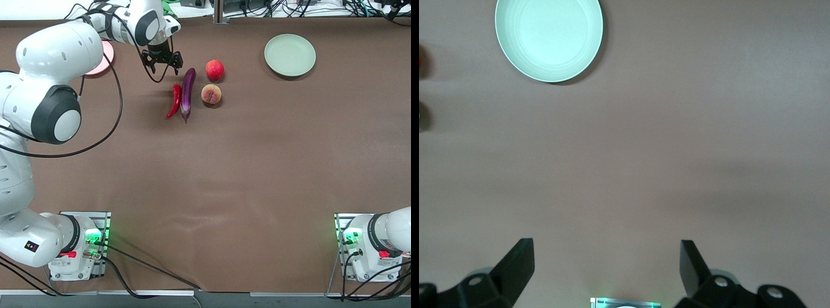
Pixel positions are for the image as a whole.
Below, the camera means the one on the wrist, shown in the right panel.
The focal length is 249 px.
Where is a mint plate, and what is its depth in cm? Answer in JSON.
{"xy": [548, 36], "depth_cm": 53.6}
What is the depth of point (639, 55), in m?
0.537
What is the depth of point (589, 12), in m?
0.518
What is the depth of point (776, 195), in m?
0.582
